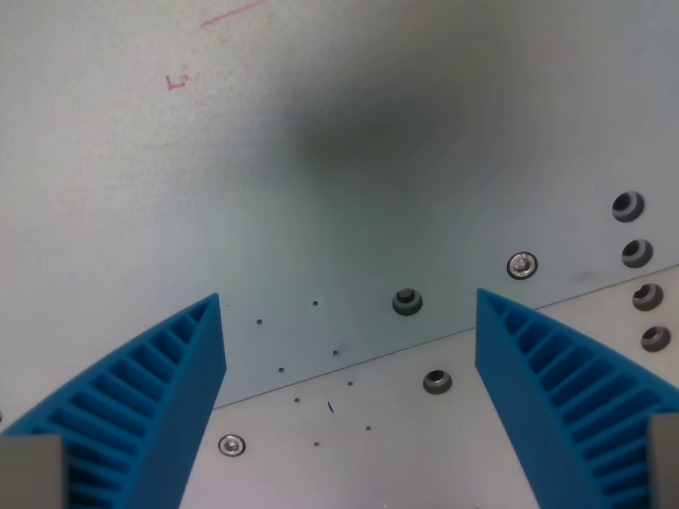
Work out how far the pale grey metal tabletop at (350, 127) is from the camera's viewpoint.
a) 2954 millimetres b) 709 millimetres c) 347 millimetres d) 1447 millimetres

c

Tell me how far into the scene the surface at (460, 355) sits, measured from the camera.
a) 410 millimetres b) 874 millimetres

a

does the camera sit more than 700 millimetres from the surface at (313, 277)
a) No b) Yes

a

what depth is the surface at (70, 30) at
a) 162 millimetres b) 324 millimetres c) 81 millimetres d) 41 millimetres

b

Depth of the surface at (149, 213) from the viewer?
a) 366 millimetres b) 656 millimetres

a

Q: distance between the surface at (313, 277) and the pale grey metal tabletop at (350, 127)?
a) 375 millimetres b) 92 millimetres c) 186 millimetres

b

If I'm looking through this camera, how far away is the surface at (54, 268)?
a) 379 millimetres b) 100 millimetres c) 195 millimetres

a

